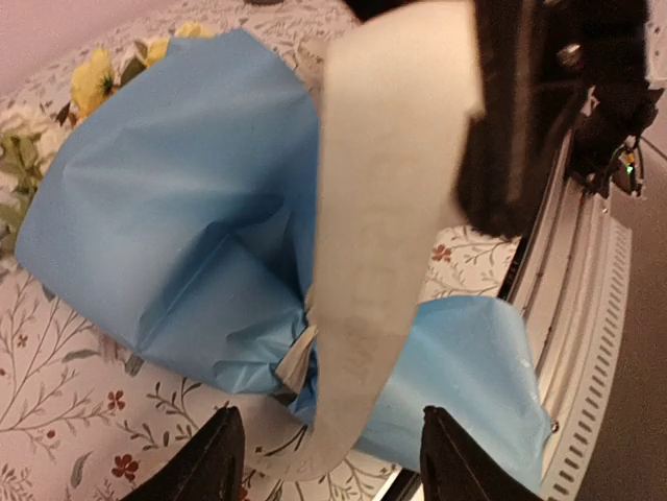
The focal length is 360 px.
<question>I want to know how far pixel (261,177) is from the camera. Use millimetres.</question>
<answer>Roughly 205 millimetres.</answer>
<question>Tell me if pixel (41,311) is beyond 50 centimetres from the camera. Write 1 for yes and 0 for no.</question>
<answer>0</answer>
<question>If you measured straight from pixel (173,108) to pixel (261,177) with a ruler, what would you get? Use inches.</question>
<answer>Roughly 2.6 inches.</answer>
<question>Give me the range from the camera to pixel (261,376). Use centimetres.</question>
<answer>Roughly 17.7 centimetres.</answer>
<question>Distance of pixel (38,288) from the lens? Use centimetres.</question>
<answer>Roughly 22.6 centimetres.</answer>
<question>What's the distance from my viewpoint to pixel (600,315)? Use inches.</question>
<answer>Roughly 10.5 inches.</answer>
